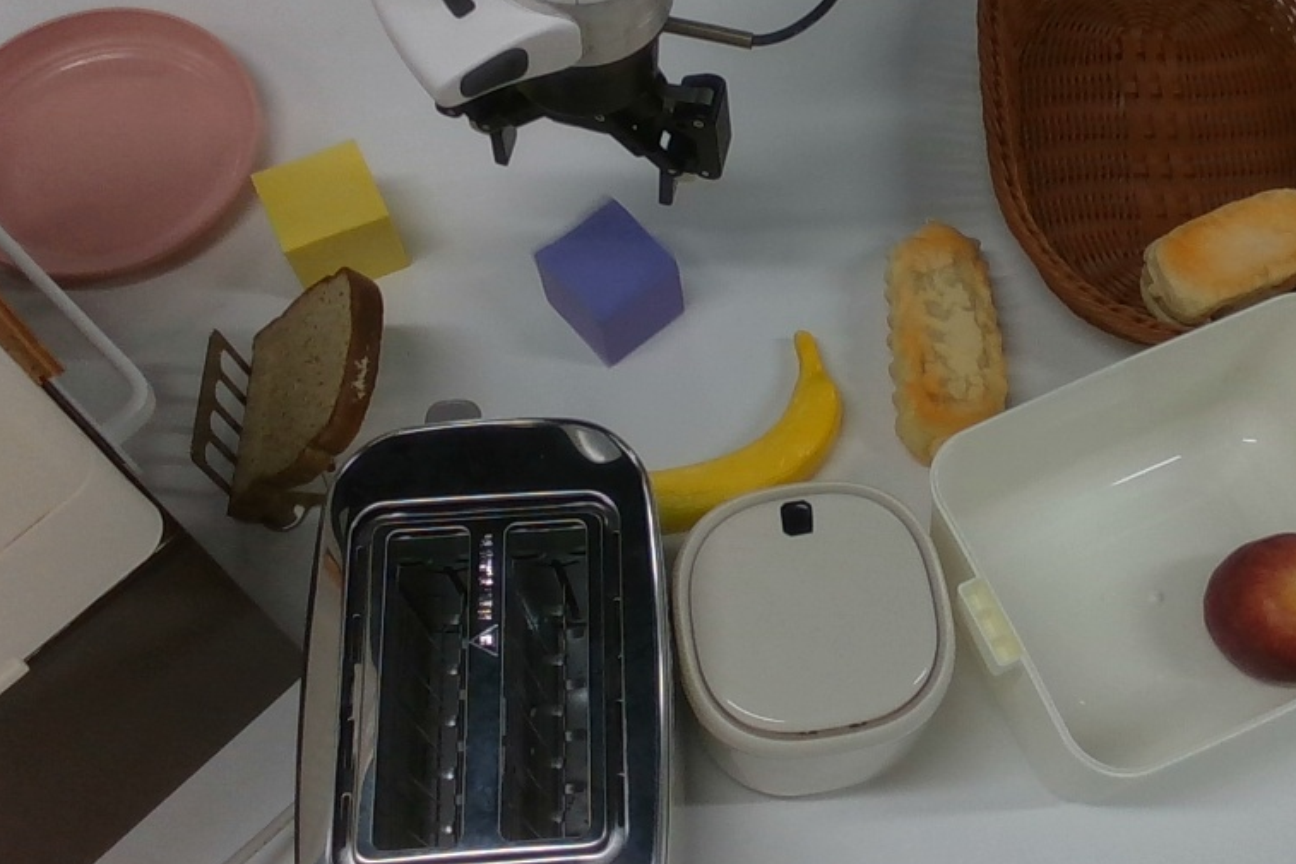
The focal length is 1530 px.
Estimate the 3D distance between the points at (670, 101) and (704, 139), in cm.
2.6
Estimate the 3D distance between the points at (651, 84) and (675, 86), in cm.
2.0
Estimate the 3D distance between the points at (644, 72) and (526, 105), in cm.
7.4
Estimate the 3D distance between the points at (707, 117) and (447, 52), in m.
0.15
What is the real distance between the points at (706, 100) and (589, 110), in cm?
6.2
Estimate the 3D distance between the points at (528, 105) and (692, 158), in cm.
9.0
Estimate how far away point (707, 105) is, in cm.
74.8
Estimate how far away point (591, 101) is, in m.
0.71
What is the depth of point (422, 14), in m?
0.64
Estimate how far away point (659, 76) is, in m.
0.75
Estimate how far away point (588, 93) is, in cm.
70.6
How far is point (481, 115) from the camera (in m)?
0.79
